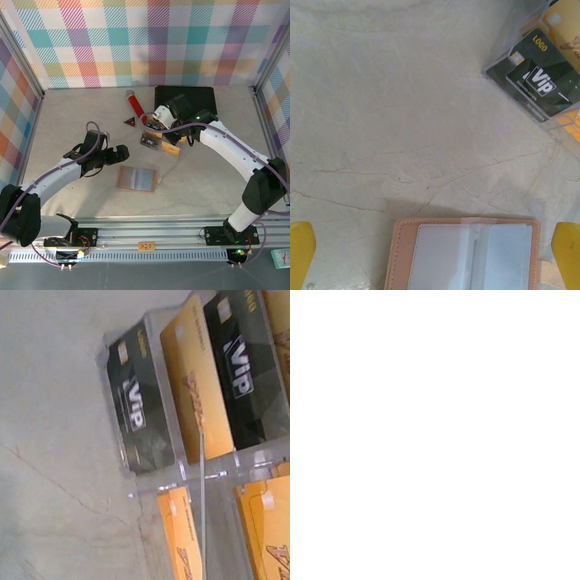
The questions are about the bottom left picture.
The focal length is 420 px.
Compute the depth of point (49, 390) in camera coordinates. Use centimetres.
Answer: Roughly 28.4 cm.
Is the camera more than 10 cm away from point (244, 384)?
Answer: yes
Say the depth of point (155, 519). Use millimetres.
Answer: About 274 mm.
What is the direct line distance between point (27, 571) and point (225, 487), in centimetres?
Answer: ~13.4 cm
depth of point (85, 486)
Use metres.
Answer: Approximately 0.275 m.
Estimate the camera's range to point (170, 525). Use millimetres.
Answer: Approximately 257 mm.
